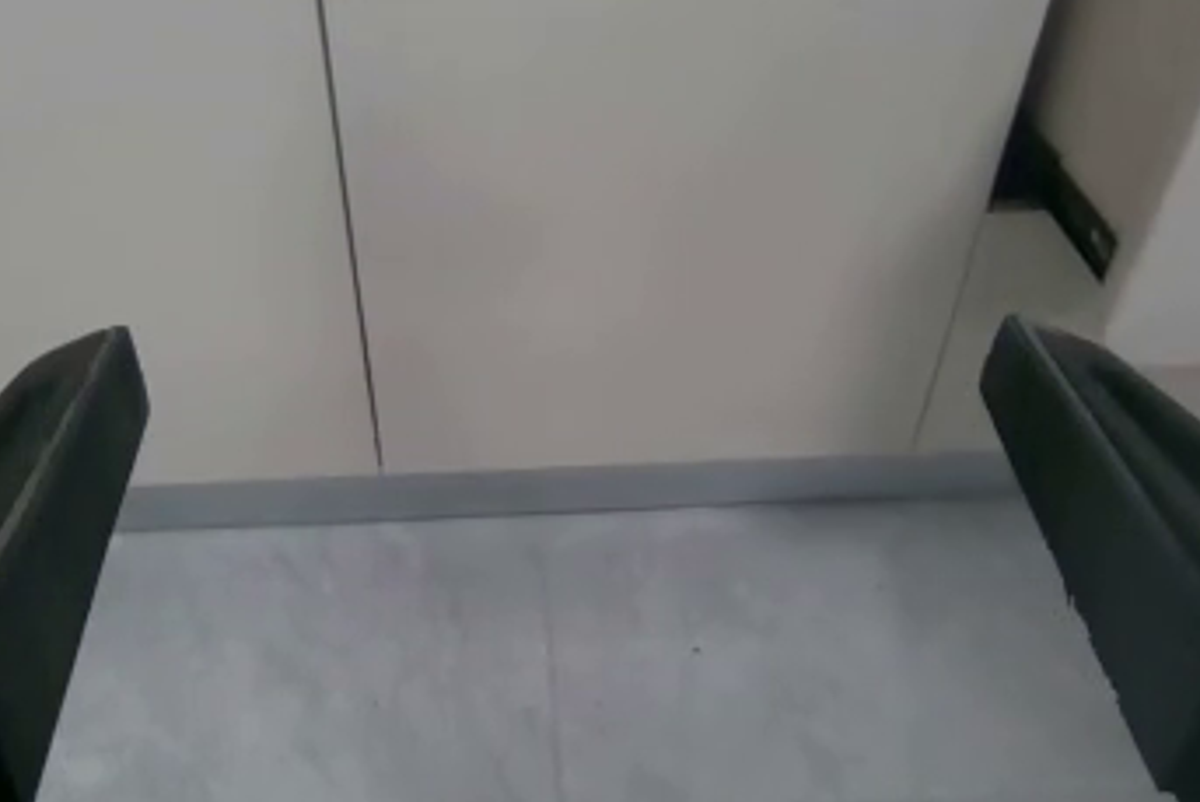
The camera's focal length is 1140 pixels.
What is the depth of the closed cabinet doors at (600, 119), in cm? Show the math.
True size: about 40.9 cm
Edge pixels: (344, 119), (1009, 119)
Apparent size = 1009 - 344 = 665 px
Depth = focal length * true size / apparent size = 1140 * 40.9 / 665 = 70.1 cm
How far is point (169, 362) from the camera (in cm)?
81.0
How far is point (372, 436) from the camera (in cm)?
87.1
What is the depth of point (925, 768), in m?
0.815
